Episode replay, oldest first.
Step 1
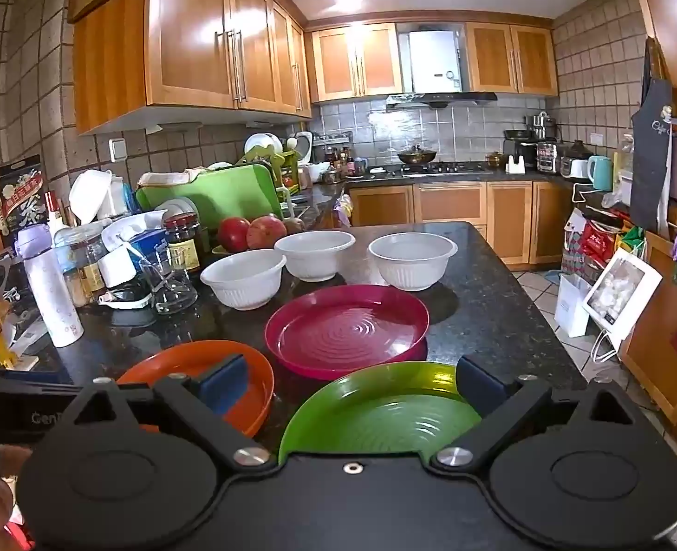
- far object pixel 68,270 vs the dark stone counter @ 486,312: Pixel 68,270.
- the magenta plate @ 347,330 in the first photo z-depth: 39.7 cm.
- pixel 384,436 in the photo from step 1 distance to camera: 24.6 cm.
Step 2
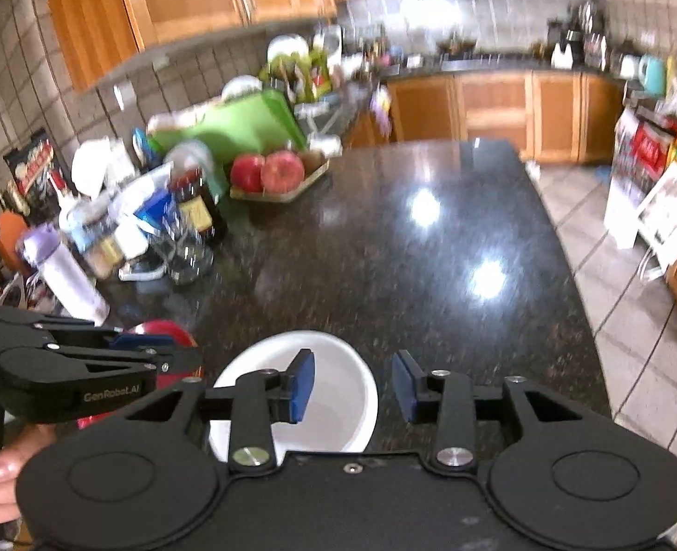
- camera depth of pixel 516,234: 39.8 cm.
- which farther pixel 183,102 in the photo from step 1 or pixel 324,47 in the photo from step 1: Pixel 324,47 in the photo from step 1.
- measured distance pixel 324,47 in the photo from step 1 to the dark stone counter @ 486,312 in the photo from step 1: 282.8 cm.
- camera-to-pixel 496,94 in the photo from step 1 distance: 252.3 cm.
